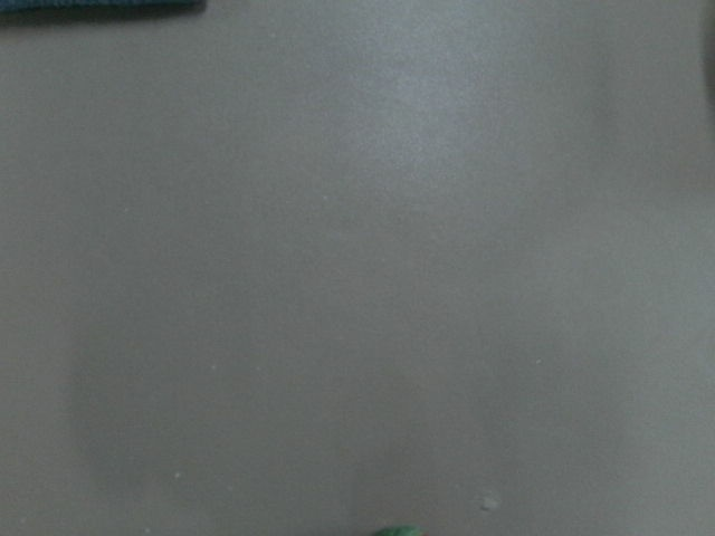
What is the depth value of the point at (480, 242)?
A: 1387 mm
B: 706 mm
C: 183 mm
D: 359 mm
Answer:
C: 183 mm
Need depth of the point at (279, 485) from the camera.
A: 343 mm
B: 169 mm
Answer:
B: 169 mm
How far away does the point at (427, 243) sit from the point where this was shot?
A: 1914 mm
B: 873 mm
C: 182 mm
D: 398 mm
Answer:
C: 182 mm
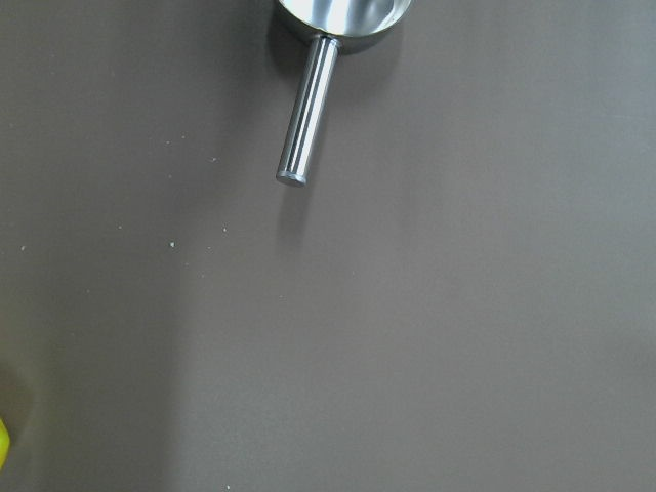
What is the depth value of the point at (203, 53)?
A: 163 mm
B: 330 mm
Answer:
B: 330 mm
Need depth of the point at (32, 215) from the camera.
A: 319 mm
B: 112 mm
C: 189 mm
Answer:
A: 319 mm
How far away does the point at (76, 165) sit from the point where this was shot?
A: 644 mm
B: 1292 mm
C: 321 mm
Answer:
C: 321 mm
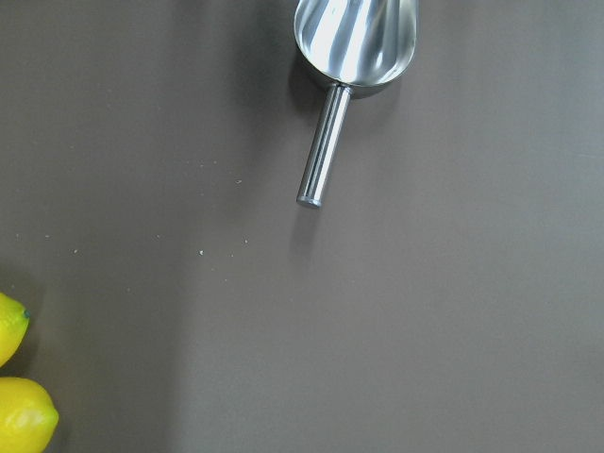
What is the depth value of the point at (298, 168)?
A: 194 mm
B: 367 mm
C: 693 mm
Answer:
B: 367 mm
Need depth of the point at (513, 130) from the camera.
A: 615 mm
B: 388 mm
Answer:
B: 388 mm
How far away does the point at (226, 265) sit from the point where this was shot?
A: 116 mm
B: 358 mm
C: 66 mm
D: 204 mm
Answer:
B: 358 mm
